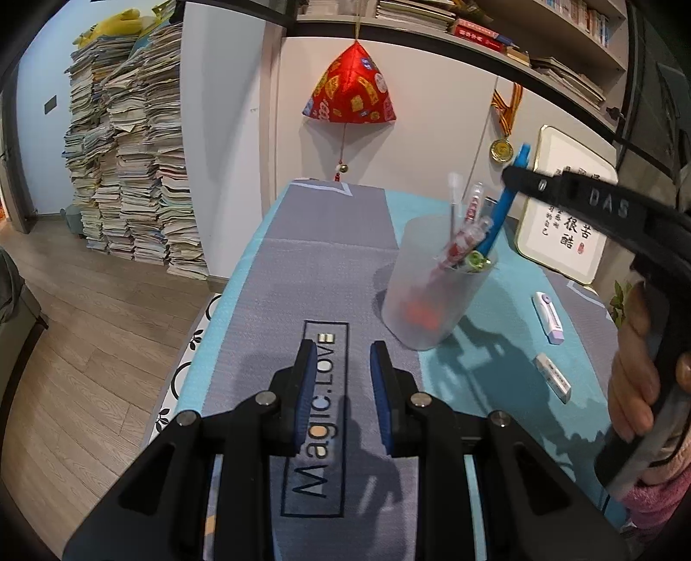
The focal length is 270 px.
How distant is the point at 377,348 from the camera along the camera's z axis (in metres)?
0.114

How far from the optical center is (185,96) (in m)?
0.442

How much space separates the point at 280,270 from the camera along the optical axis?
0.887 feet

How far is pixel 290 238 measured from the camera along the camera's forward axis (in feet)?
1.032

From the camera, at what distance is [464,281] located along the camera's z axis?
0.162 m

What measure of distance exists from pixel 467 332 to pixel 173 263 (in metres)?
1.091

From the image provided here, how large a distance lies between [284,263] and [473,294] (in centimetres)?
19.1

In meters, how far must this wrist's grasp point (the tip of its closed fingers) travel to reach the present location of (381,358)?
0.029

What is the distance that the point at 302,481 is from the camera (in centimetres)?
13.0

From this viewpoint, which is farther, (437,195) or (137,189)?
(137,189)

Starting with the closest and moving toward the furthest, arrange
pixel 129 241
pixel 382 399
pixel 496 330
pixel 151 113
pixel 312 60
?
pixel 382 399
pixel 496 330
pixel 312 60
pixel 151 113
pixel 129 241

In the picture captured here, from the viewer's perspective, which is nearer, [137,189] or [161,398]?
[161,398]

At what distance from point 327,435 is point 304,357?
93 millimetres

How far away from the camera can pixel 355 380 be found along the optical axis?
0.194 m

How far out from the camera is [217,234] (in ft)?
2.416

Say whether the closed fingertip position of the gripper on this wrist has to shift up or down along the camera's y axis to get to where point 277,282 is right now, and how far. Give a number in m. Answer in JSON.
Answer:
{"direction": "up", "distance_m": 0.034}

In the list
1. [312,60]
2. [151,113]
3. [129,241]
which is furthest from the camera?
[129,241]

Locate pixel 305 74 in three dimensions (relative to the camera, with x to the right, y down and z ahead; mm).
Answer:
(-97, -480, 470)

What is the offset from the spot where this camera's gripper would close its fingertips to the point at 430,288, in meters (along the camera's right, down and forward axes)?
(0.058, -0.030, 0.047)

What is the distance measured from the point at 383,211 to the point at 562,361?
329 millimetres

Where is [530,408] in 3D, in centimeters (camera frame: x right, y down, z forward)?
(16.9, 11.6, 18.0)

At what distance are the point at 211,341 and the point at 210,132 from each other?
1.882 feet

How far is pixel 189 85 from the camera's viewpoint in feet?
1.391

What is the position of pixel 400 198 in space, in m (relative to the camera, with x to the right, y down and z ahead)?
(0.094, -0.146, 0.440)

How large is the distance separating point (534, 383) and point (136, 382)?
37.20 inches

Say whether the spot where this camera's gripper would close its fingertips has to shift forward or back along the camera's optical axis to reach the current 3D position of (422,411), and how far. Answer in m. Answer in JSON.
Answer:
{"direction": "back", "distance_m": 0.058}
